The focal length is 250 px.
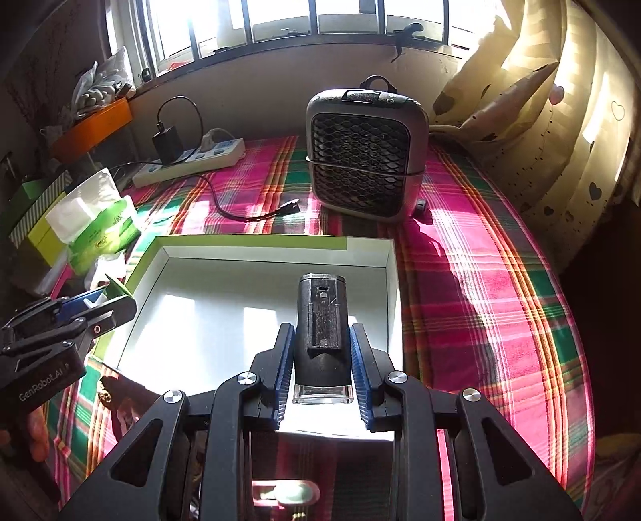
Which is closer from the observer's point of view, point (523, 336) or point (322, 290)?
point (322, 290)

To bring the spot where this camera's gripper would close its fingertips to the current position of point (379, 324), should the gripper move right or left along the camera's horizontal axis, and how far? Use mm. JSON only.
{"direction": "right", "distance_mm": 45}

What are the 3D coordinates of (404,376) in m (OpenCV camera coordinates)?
(0.030, 0.038, 0.077)

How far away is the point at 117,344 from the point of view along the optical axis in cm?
16.6

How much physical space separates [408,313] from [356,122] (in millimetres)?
164

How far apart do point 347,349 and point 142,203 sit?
0.435 m

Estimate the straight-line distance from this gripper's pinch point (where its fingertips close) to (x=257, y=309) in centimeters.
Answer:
8.5

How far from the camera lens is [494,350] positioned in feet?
0.506

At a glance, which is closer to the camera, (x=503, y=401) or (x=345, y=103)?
(x=503, y=401)

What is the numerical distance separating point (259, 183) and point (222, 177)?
0.079 metres

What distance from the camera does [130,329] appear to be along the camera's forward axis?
0.184m

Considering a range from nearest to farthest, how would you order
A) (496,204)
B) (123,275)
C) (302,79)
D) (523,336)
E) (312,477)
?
(312,477)
(523,336)
(123,275)
(496,204)
(302,79)

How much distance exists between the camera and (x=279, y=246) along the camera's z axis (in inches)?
8.23

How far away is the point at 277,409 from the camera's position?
0.069m

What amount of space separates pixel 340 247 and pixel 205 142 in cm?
36.5

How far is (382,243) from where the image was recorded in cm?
19.1

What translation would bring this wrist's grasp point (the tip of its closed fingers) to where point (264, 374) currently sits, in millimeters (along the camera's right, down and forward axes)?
(-20, 1, -49)

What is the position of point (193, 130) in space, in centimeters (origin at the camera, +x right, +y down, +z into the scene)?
(-30.5, -33.9, 47.9)

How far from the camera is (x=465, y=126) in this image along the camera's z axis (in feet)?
1.035

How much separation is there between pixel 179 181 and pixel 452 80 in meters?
0.536

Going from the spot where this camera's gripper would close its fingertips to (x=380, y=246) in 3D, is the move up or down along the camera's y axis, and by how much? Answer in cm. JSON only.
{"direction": "up", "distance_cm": 5.4}

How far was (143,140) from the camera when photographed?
18.95 inches

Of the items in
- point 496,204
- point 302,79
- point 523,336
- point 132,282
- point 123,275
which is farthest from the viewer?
point 302,79

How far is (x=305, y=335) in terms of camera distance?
0.109 meters

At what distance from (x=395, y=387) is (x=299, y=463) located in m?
0.106

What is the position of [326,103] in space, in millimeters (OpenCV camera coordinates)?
(7, -144, 181)

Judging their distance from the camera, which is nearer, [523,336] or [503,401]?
[503,401]
